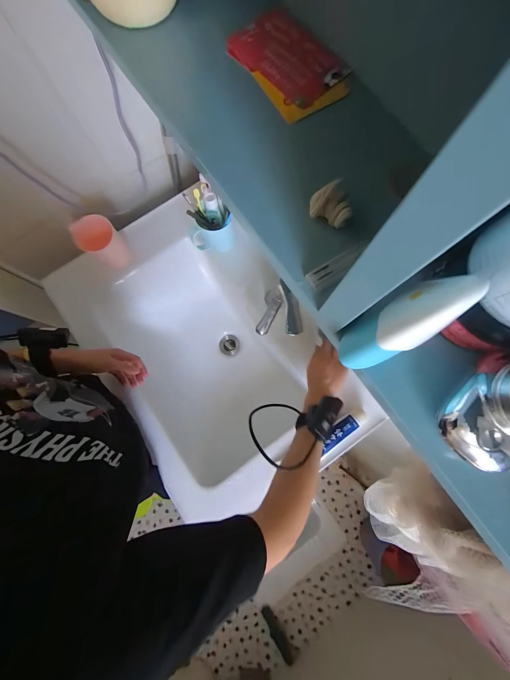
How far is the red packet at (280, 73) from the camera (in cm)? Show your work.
Edges: (254, 19), (328, 106)
Real size ≈ 8.9 cm
Apparent size = √((328 - 254)² + (106 - 19)²) = 114 px
Focal length ≈ 260 px
Distance = focal length · real size / apparent size = 260 · 8.9 / 114 = 20.3 cm
